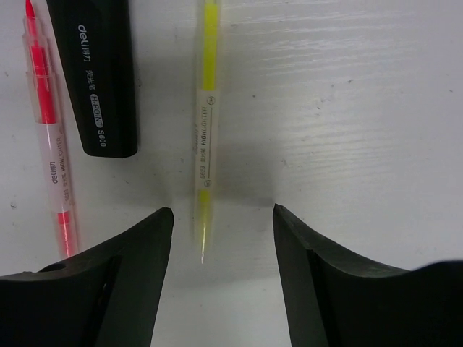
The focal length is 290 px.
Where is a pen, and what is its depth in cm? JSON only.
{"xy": [40, 76], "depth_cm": 11.4}
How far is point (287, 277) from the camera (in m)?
0.110
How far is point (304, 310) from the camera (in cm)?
8.5
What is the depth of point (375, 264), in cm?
7.4
